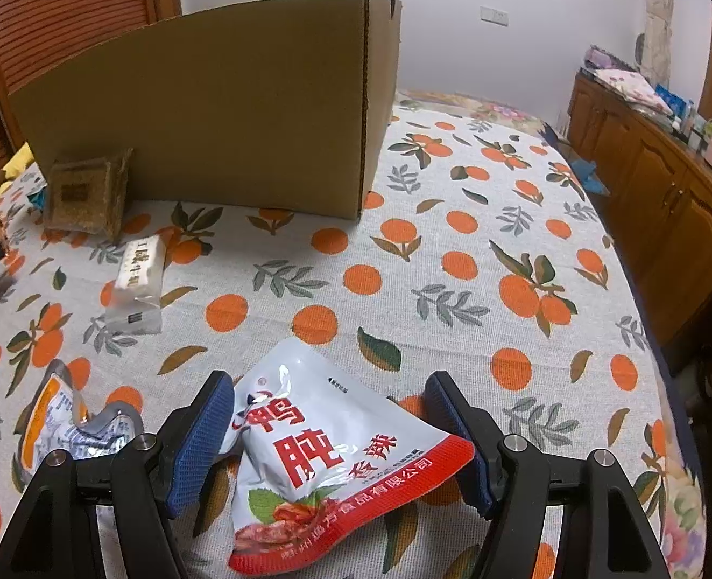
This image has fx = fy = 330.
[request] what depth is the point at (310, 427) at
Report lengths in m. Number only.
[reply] 0.098
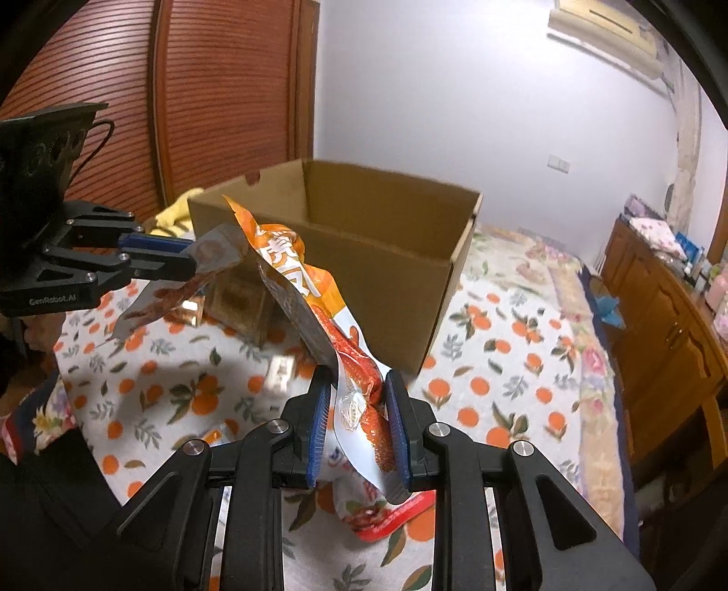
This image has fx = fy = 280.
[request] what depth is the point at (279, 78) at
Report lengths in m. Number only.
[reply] 0.928
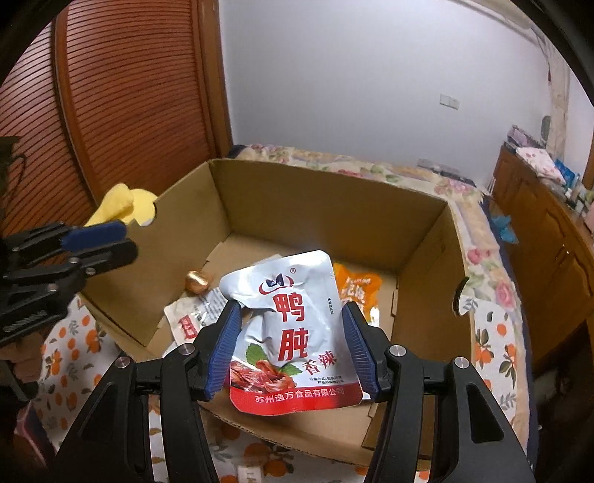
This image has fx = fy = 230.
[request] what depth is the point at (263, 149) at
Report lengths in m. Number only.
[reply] 1.172
